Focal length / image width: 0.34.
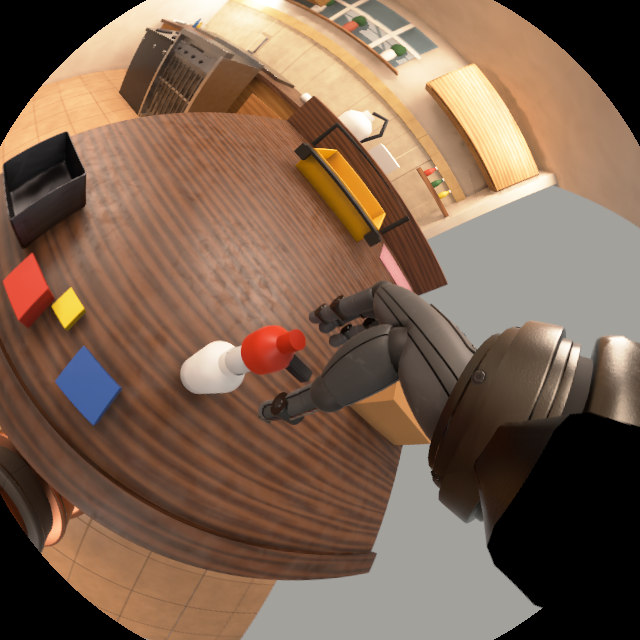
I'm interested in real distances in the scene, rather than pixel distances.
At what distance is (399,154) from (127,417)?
108.48 inches

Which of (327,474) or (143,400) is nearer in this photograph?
(143,400)

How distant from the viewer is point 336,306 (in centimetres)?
14.7

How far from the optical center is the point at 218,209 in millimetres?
473

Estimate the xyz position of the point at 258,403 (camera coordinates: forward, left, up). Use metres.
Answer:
(0.413, 0.125, -0.170)

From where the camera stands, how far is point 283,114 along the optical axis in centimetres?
126.6

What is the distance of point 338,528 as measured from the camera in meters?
0.417

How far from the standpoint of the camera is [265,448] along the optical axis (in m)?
0.386

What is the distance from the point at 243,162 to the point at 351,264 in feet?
1.909

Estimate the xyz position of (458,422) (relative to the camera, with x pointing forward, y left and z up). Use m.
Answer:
(0.040, -0.032, -0.024)

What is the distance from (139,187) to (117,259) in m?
0.200

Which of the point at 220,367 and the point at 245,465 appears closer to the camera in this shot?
the point at 220,367

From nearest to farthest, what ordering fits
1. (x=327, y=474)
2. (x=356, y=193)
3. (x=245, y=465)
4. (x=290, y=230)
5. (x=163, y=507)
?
1. (x=163, y=507)
2. (x=245, y=465)
3. (x=327, y=474)
4. (x=290, y=230)
5. (x=356, y=193)

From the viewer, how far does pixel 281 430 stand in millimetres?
428

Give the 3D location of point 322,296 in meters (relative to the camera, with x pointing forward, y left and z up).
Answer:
(0.672, -0.008, 0.072)

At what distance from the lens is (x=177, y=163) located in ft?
1.306

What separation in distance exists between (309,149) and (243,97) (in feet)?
5.129

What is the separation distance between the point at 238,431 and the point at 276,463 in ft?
0.374

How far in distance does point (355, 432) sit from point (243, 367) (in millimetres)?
522

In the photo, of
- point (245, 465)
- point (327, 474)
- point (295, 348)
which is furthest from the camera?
point (327, 474)

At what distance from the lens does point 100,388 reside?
18.2 centimetres

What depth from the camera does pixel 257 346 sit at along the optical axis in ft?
0.542
